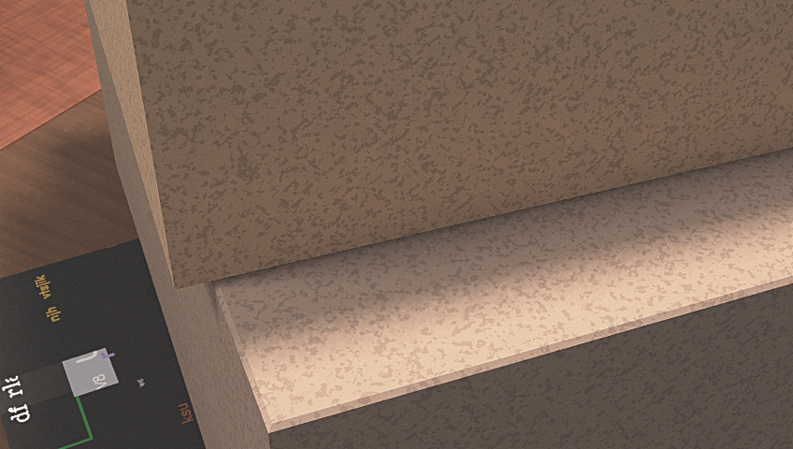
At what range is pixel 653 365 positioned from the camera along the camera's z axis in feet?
0.603

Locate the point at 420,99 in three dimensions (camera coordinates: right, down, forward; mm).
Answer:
(4, -18, 173)

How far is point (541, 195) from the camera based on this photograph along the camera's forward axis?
0.637 ft

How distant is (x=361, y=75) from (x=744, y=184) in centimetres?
7.4

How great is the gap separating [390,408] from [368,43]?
0.169 ft

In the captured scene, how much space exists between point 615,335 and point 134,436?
5.83 inches

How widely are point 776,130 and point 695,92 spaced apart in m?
0.022

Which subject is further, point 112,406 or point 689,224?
point 112,406

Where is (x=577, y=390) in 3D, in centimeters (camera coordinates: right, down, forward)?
(2.8, 2.5, 18.1)

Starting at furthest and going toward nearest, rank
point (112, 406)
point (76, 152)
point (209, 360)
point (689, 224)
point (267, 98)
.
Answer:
point (76, 152)
point (112, 406)
point (209, 360)
point (689, 224)
point (267, 98)

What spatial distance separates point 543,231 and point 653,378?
0.029 m

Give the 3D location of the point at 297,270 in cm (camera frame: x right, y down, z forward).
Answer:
(-1.5, 0.7, 18.5)

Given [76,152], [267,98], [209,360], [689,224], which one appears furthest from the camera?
[76,152]

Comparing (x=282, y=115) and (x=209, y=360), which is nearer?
(x=282, y=115)

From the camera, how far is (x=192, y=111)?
0.529 feet

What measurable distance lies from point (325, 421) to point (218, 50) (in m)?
0.053

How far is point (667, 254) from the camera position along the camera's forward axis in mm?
187

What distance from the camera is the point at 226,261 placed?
180 mm

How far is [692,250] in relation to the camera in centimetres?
18.8

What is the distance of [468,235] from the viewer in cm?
19.1

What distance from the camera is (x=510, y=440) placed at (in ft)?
0.599

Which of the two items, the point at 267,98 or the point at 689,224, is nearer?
the point at 267,98

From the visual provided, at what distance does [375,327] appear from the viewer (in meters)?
0.175
